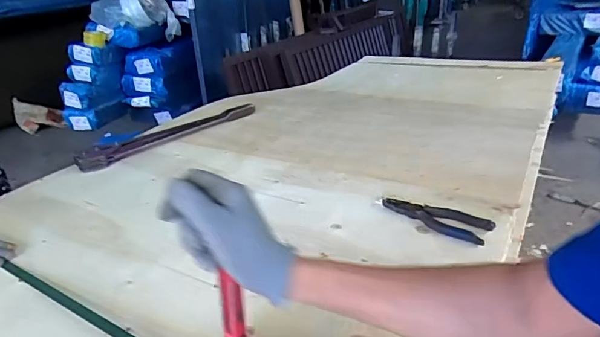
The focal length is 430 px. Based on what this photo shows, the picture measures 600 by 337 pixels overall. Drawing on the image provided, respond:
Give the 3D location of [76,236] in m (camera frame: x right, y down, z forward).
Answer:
(-0.420, 0.128, 0.812)

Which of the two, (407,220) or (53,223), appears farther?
(53,223)

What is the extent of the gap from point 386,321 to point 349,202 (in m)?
0.459

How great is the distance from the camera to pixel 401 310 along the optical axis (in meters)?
0.376

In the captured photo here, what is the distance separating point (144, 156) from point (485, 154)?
83.3cm

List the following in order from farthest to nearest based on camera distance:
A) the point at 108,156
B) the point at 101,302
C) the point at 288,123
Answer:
the point at 288,123
the point at 108,156
the point at 101,302

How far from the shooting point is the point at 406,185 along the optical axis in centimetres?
85.7

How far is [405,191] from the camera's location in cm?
83.1

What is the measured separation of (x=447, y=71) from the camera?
2267mm

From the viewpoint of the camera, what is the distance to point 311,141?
1.124 metres

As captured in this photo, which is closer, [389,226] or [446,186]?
[389,226]

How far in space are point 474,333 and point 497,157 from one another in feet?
2.170

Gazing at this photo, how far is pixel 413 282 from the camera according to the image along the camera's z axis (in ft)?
1.241

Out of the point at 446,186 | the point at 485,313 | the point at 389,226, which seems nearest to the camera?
the point at 485,313

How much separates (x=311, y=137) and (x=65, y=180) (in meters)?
0.615

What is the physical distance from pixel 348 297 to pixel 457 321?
95 millimetres

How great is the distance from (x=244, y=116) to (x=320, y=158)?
1.295 feet

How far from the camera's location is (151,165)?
106.5 centimetres

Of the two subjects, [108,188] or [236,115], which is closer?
[108,188]

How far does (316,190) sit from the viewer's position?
0.883 metres

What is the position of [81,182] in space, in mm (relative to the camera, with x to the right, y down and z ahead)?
(-512, 33, 1013)

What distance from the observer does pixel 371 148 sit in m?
1.056

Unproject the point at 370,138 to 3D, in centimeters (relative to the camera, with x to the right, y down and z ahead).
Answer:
(18.5, -8.0, 113.3)
